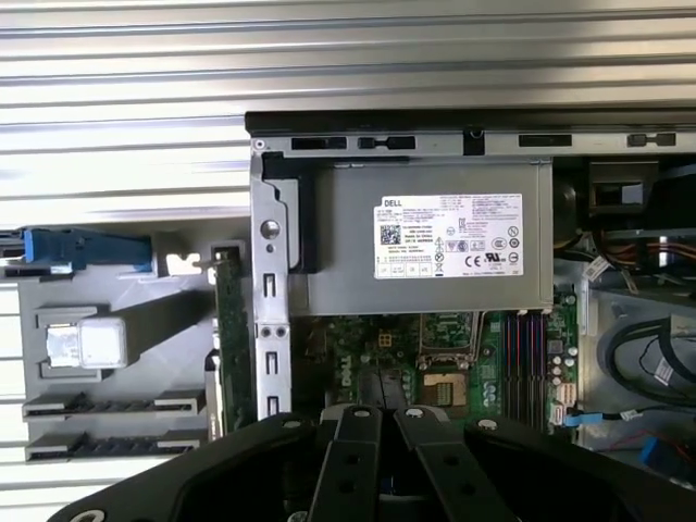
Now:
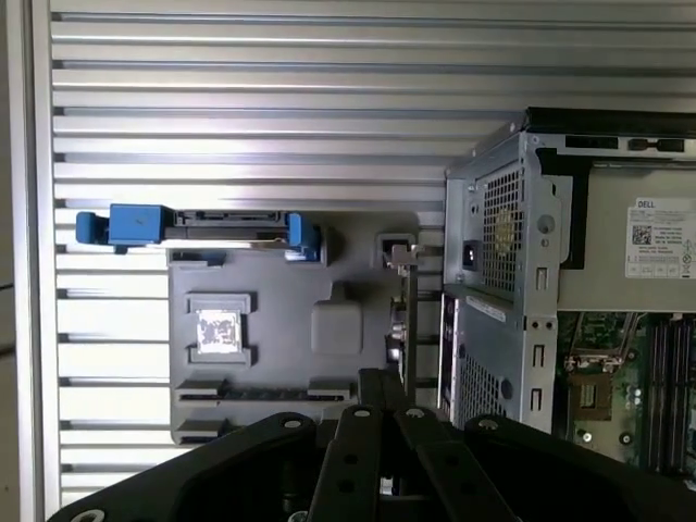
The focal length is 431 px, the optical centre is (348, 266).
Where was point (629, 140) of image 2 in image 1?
[357, 139]
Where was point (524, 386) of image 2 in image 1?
[260, 394]
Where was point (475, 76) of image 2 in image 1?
[314, 77]
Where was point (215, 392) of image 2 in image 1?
[63, 406]
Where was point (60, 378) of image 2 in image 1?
out of view
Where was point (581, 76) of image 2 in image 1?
[422, 71]
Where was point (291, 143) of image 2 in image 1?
[134, 153]
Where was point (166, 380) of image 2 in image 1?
[22, 396]
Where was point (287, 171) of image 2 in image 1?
[131, 182]
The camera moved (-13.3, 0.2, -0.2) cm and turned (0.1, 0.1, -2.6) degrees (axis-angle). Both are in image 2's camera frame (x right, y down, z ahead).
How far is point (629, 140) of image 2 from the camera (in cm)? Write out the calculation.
In image 1: (357, 139)
Lens distortion: small
Corrected for the turn = (357, 139) rotated by (-0.1, -0.1, 2.6) degrees = (362, 140)
Parallax in x = 362 − 629 = -267 px
Pixels from centre = 362 − 348 = 14 px
Depth = (focal length × move right − pixels from centre × move ahead) / parallax = (431 × (-13.3) − 14 × (-0.2)) / (-267) = (-5732.3 − (-2.8)) / (-267) = -5729.5 / (-267) = 21.5 cm
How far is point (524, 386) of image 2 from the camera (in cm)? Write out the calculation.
In image 1: (260, 394)
Lens distortion: small
Corrected for the turn = (260, 394) rotated by (-0.1, -0.1, 2.6) degrees = (253, 391)
Parallax in x = 253 − 524 = -271 px
Pixels from centre = 253 − 348 = -95 px
Depth = (focal length × move right − pixels from centre × move ahead) / parallax = (431 × (-13.3) − (-95) × (-0.2)) / (-271) = (-5732.3 − 19) / (-271) = -5751.3 / (-271) = 21.2 cm
